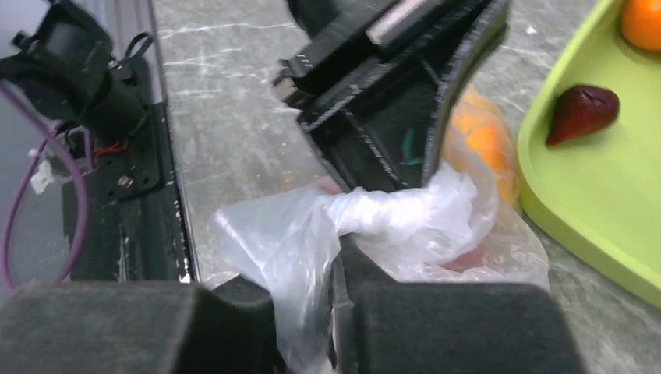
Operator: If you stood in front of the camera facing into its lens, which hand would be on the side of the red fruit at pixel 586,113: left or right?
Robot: left
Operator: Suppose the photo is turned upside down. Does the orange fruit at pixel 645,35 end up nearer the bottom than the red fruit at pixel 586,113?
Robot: yes
